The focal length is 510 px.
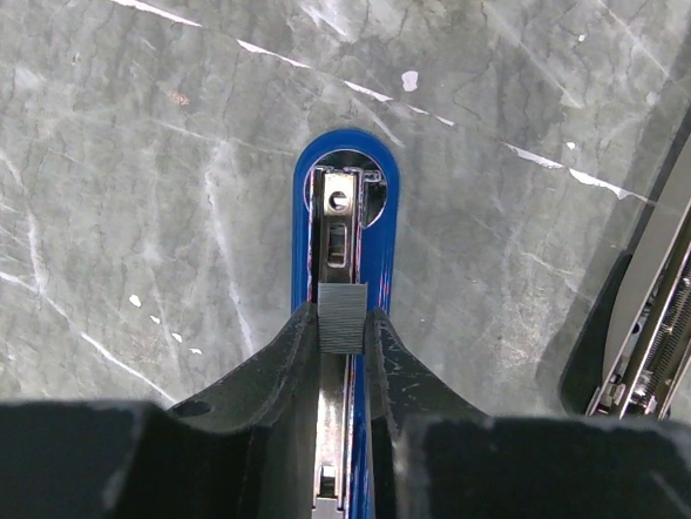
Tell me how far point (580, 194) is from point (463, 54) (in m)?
0.064

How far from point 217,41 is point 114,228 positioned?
77 mm

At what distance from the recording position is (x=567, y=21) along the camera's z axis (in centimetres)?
17.0

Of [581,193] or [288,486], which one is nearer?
[288,486]

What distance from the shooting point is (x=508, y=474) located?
3.1cm

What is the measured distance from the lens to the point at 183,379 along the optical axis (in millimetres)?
195

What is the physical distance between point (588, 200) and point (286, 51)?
0.119 m

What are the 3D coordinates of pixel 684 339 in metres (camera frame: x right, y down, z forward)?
(0.107, 0.025, 0.154)

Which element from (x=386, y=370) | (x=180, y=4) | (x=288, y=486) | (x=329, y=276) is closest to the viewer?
(x=288, y=486)

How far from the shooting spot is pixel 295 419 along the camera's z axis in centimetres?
8.1

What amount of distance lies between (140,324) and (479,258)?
0.128 m

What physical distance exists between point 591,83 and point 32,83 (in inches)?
7.81

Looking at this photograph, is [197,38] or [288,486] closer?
[288,486]

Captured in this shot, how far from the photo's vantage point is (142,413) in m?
0.036

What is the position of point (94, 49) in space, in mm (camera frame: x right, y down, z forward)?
(-89, -74, 182)

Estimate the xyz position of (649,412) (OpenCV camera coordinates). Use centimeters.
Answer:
(9.8, 5.0, 15.9)

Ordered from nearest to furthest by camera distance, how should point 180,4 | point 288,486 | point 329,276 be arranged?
1. point 288,486
2. point 329,276
3. point 180,4

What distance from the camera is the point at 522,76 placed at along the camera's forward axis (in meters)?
0.173

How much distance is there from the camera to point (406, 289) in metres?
0.185

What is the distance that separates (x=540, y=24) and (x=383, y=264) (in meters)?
0.099

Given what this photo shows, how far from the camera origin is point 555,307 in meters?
0.182

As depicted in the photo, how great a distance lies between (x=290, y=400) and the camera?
0.081 m

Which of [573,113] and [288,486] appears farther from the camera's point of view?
[573,113]
